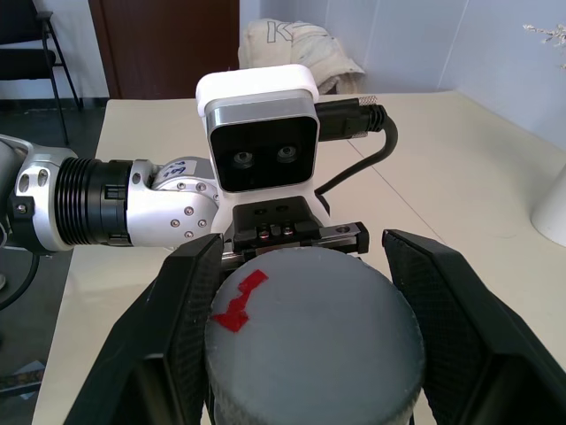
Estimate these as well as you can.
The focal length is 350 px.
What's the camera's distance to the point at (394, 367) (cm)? 6.9 cm
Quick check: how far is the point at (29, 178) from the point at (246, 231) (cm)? 13.9 cm
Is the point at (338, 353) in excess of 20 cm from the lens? no
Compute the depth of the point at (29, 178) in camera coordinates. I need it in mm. 192 mm
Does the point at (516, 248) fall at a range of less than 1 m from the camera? yes
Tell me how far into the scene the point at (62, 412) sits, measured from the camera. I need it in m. 0.230 m
